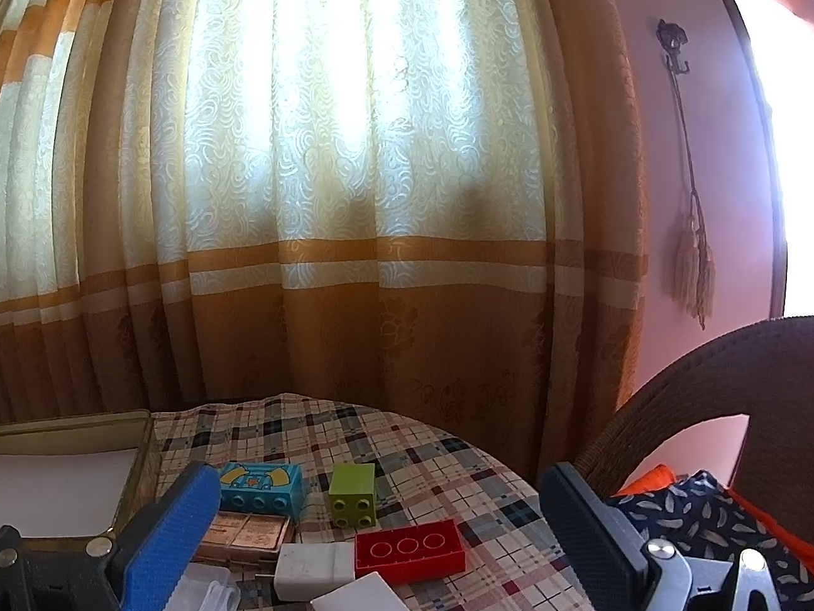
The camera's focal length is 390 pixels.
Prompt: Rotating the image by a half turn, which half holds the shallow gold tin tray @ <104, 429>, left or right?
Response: Right.

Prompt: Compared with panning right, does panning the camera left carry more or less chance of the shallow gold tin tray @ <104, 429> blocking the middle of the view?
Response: More.

